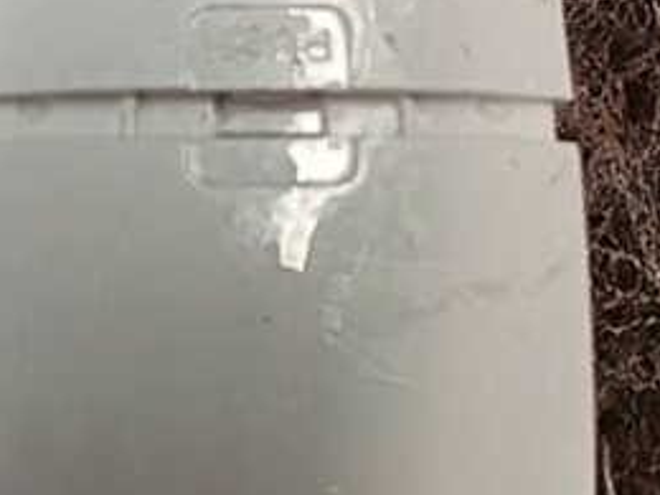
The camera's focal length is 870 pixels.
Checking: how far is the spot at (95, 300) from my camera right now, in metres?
Approx. 0.07 m
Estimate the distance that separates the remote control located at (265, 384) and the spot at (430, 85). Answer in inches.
Approx. 1 in
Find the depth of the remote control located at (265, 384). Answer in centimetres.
Approx. 7 cm
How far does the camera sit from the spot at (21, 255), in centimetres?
Approx. 7 cm
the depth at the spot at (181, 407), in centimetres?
Approx. 7 cm
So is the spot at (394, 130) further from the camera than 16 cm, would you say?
No
